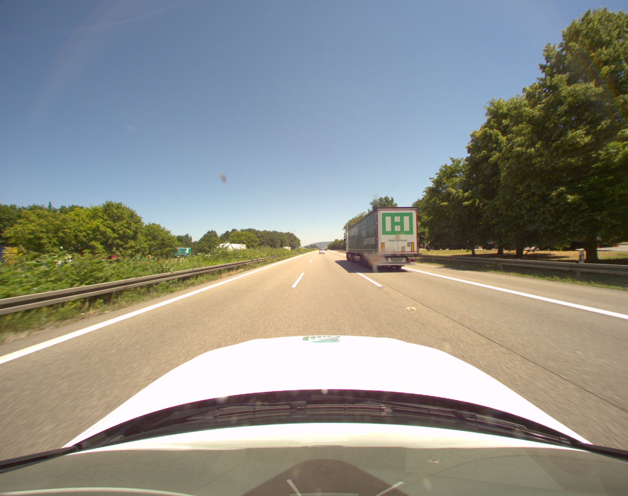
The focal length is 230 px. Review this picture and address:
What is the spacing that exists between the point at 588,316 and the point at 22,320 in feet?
38.4

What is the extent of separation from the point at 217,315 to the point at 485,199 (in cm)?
2303

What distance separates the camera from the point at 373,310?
5.71 meters

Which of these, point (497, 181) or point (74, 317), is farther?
point (497, 181)

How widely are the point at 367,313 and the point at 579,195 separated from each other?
14877mm

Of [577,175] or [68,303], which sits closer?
[68,303]

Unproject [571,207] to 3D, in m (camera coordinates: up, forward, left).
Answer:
(2.27, 13.86, -14.92)

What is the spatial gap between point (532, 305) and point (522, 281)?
5.11m

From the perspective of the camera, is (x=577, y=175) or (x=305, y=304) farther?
(x=577, y=175)

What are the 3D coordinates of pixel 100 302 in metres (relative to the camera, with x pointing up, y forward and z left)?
(-1.52, 6.40, 5.93)

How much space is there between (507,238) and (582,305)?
14278 mm

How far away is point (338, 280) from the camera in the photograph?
11.3 metres

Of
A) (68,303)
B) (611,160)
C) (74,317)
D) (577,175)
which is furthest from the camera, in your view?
(577,175)

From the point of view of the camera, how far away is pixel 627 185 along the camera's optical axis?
1118 centimetres

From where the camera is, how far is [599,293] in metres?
7.06

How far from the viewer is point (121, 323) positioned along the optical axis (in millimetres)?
5105

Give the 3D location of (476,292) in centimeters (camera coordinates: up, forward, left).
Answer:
(-147, 763, -515)

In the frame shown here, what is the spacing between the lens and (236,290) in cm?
905

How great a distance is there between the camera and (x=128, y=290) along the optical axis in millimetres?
7799

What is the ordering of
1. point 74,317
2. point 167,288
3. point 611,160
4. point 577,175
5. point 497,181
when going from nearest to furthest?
point 74,317 < point 167,288 < point 611,160 < point 577,175 < point 497,181

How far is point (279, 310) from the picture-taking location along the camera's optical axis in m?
5.99

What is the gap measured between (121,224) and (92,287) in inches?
1466

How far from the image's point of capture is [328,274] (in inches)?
552
